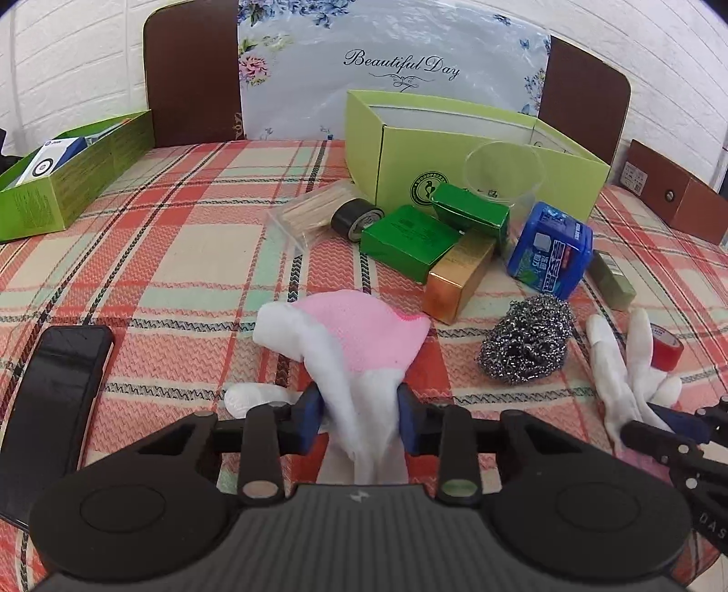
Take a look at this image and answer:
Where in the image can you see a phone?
(50,401)

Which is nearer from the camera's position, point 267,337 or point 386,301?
point 267,337

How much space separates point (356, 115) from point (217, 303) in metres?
0.237

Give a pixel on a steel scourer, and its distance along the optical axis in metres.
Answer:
(528, 342), 0.165 metres

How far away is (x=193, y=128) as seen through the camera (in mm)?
439

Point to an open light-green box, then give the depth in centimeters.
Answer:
[425, 155], 25.0 centimeters

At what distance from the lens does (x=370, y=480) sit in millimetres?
116

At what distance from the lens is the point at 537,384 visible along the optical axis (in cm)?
17.8

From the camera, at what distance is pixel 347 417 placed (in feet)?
0.407

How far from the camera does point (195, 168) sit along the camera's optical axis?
36.4cm

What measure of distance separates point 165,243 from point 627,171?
2.586ft

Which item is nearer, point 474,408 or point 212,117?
point 474,408

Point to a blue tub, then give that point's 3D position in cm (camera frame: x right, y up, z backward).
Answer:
(551,246), at (13.9, 4.5, -21.5)

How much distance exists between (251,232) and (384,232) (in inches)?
4.37

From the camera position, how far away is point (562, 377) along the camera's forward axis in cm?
18.2

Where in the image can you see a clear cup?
(503, 169)

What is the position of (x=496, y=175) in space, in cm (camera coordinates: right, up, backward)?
(12.5, 12.1, -27.4)

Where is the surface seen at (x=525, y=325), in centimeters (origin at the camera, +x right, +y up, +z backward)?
(9.1, -0.9, -16.9)

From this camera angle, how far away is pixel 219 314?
0.202m

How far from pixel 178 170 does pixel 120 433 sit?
343 millimetres

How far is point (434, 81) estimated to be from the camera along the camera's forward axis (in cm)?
41.3

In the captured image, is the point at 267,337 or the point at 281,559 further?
the point at 267,337
